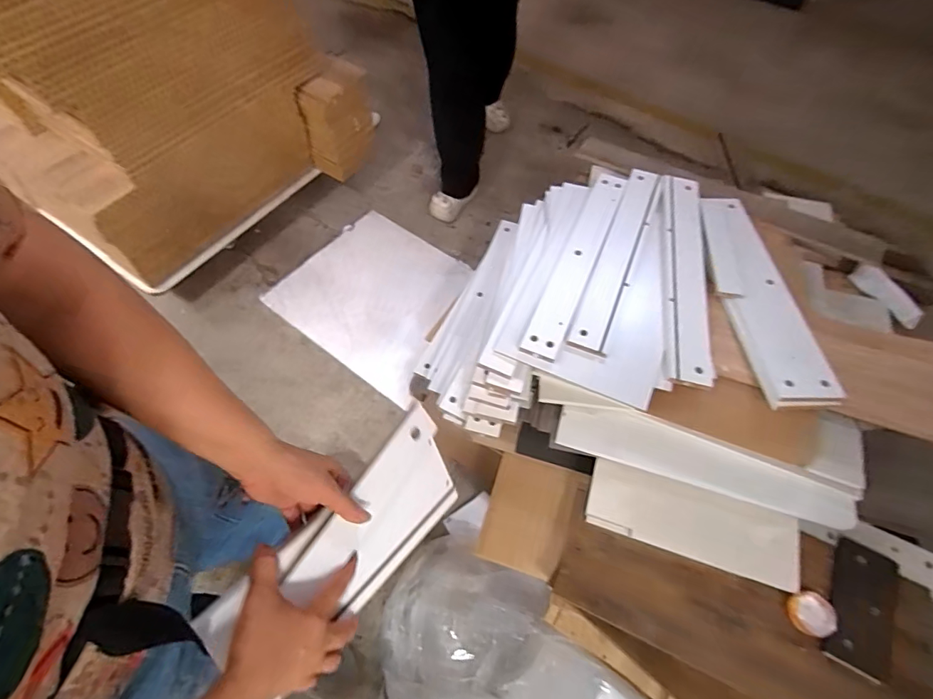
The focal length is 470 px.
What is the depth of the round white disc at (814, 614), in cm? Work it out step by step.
Edges: (787, 614), (836, 614)
Real size ≈ 8.4 cm
Size in the image = 836 - 787 = 49 px
Distance from the camera = focal length * real size / size in the image = 470 * 8.4 / 49 = 80.6 cm
